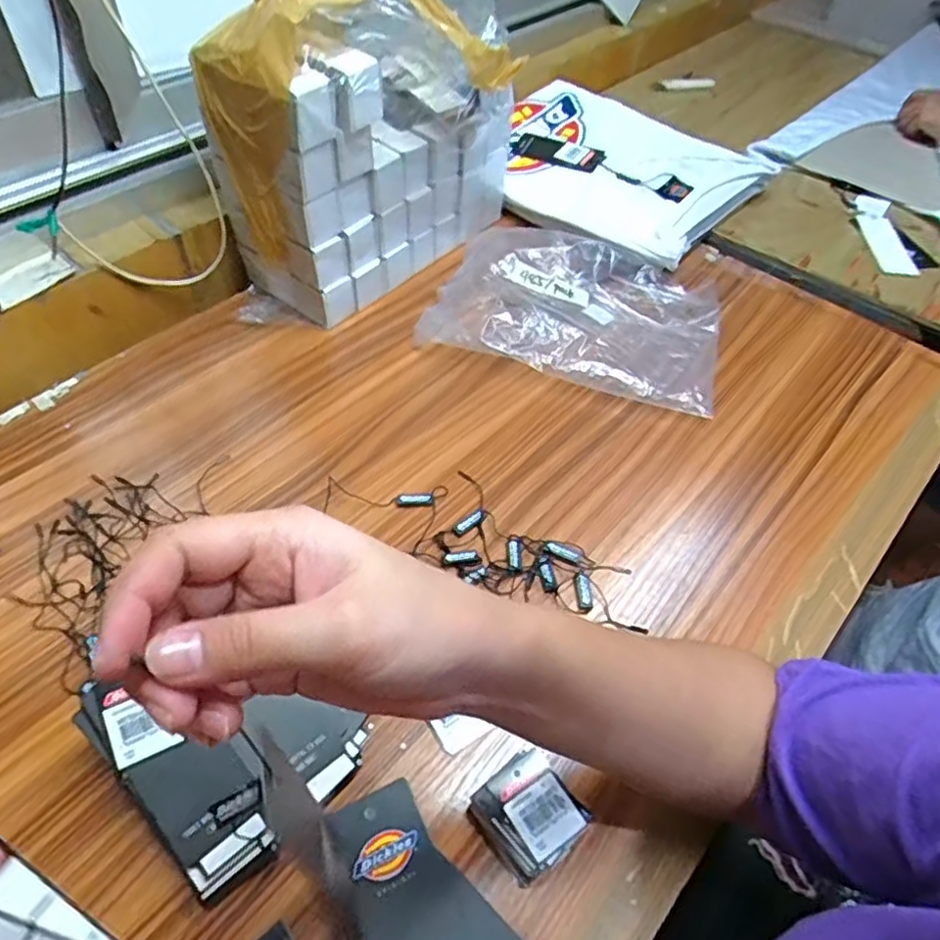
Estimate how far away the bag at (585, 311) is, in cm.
65.3
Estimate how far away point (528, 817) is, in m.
0.359
